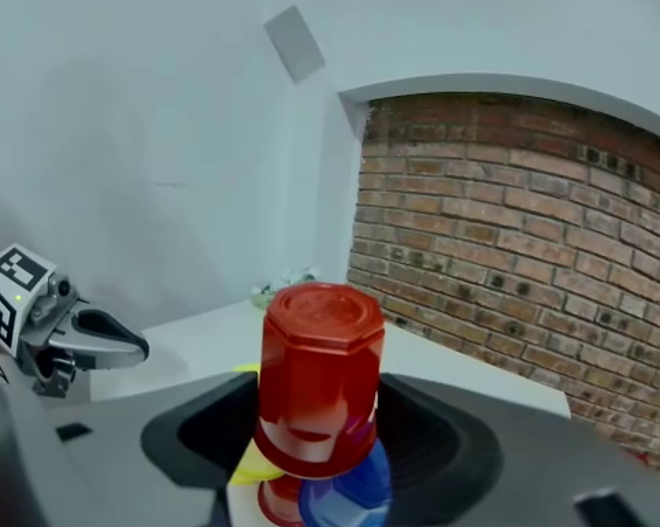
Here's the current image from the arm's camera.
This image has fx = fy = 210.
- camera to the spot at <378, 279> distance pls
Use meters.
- 0.745 metres
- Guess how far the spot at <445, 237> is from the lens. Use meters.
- 0.592 metres
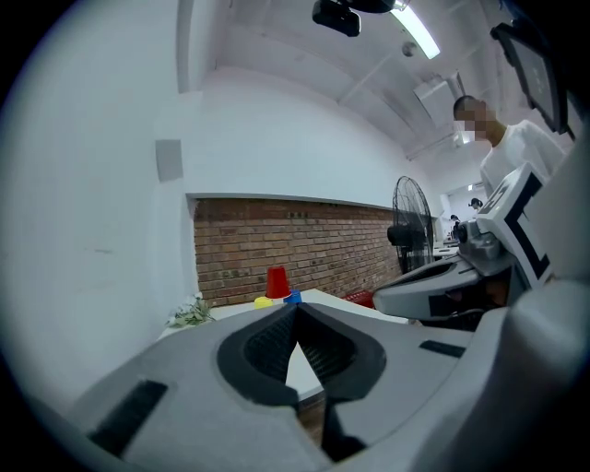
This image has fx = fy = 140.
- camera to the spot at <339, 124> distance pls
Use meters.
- 1.435 metres
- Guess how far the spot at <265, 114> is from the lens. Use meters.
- 0.977 metres
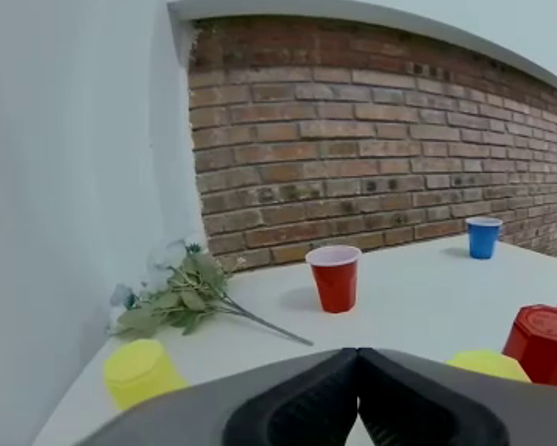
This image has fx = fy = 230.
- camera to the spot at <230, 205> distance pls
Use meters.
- 0.687 metres
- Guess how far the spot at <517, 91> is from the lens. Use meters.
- 0.648 metres
